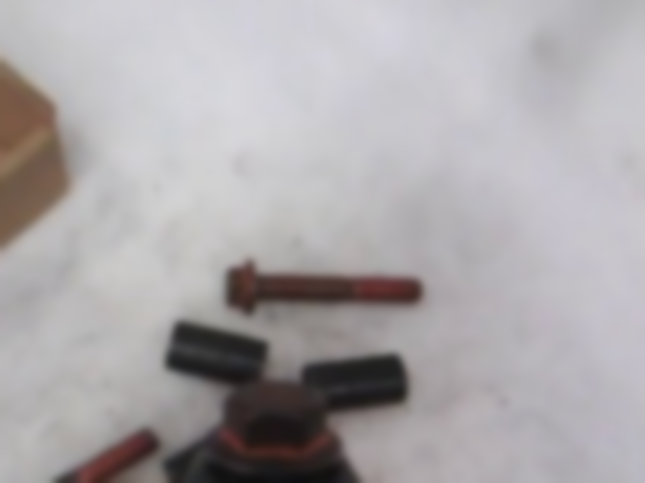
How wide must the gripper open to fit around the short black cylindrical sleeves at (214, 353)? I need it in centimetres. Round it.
About 2 cm.
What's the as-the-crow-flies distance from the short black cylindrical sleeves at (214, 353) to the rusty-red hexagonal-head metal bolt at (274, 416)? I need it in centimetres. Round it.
About 17 cm.
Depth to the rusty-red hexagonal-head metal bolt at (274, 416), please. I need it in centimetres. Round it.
I'd say 10 cm.
